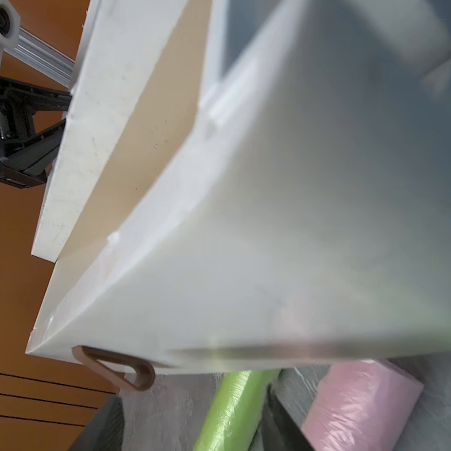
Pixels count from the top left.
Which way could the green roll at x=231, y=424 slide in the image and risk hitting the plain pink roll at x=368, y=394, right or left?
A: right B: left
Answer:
A
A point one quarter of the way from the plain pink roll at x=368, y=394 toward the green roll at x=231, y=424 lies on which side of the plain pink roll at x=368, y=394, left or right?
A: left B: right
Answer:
A
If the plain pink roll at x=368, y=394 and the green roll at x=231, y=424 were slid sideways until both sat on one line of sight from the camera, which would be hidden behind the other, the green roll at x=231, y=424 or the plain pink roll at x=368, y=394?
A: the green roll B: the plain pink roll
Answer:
A
